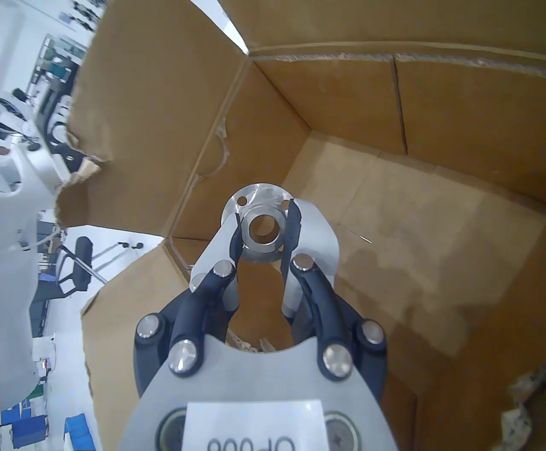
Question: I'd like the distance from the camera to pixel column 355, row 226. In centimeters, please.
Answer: I'd estimate 25.8 cm.

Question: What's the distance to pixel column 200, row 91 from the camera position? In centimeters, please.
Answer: Looks like 19.8 cm.

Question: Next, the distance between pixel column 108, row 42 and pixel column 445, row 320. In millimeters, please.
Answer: Roughly 393 mm.

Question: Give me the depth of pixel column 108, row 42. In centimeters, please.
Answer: The camera is 14.8 cm from pixel column 108, row 42.

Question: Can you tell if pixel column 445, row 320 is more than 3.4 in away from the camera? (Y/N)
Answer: Y.

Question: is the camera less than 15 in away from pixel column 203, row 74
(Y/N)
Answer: Y.

